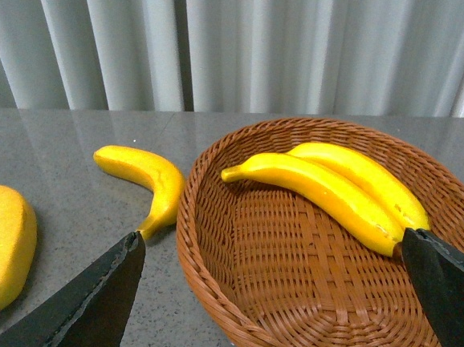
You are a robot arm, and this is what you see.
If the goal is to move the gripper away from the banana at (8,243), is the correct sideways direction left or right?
right
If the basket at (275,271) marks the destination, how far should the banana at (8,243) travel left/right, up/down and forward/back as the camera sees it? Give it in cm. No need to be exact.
right by 23 cm, down by 2 cm, forward by 0 cm
